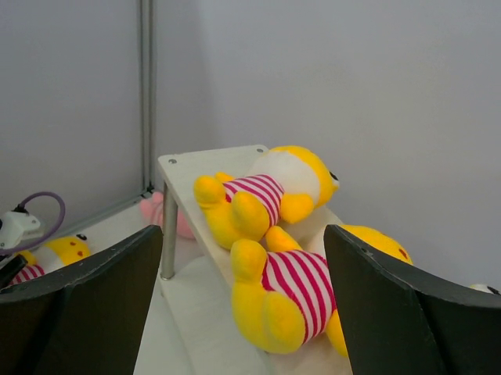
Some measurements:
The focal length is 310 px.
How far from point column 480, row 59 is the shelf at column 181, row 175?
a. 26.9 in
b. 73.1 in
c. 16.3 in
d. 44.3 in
c

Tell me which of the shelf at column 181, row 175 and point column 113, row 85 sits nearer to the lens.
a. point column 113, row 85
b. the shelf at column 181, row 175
b

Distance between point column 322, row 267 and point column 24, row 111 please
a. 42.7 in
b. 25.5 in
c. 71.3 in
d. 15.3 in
b

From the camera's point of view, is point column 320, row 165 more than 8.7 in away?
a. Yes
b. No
a

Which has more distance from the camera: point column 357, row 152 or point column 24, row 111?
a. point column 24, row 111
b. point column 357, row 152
a

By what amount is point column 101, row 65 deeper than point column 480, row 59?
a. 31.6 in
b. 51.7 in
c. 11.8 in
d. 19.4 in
c

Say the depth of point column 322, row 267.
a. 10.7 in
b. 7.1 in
a

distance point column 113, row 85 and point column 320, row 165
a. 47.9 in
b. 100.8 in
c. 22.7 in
c

